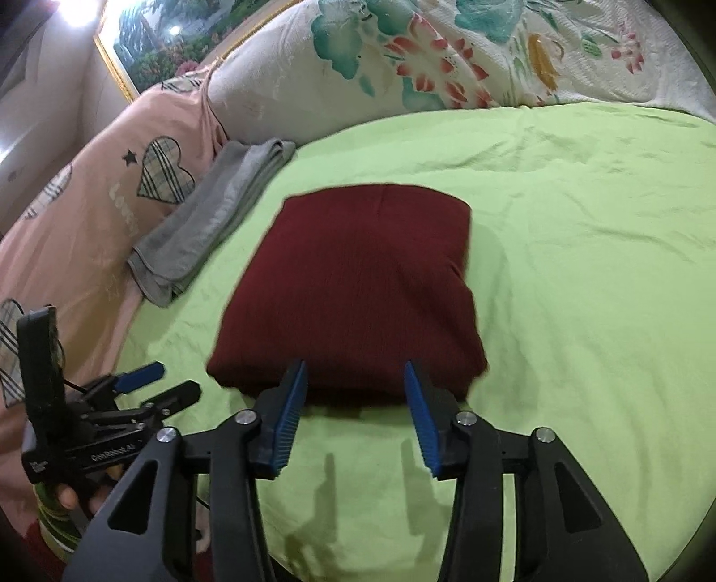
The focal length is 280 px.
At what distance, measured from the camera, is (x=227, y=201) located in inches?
21.53

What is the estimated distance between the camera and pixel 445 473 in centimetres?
6.3

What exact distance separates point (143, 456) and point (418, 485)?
6.18 inches

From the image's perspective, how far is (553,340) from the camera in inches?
6.30

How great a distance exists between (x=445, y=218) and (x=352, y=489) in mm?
236

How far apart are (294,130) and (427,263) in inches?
24.13

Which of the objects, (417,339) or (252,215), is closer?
(417,339)

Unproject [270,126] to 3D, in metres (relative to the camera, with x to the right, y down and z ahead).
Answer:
(-0.224, -0.448, 0.606)

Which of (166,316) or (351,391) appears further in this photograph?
(166,316)

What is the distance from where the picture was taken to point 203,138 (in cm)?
63.1

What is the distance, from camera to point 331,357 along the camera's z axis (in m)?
0.167

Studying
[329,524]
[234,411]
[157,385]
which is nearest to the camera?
[329,524]

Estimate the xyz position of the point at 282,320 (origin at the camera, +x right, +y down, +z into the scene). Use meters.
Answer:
(-0.051, 0.017, 0.188)

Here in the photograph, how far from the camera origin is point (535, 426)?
0.131m

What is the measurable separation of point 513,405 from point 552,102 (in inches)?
21.71

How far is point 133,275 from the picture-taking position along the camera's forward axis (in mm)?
517

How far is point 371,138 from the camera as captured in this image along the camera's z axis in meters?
0.488

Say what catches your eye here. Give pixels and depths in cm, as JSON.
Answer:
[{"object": "maroon sweater", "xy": [358, 287], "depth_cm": 19.3}]
